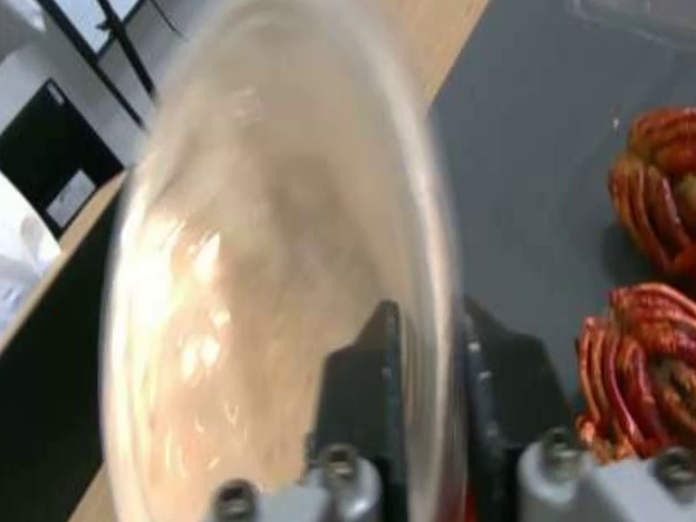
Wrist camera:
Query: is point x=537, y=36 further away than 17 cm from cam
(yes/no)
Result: Yes
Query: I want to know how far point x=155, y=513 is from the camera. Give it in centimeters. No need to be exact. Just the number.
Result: 18
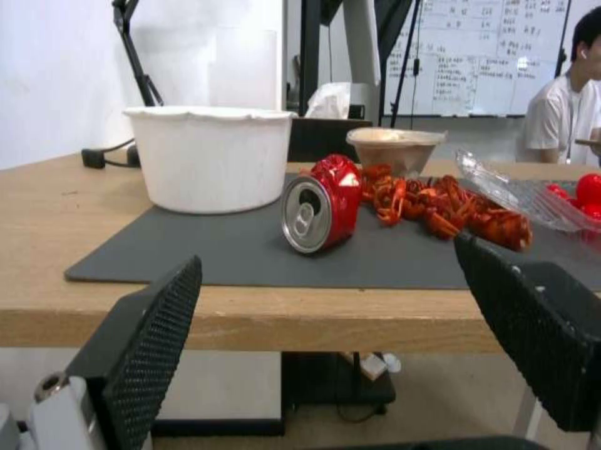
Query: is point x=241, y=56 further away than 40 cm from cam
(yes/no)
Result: Yes
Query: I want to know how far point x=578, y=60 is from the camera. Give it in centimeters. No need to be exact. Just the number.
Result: 159
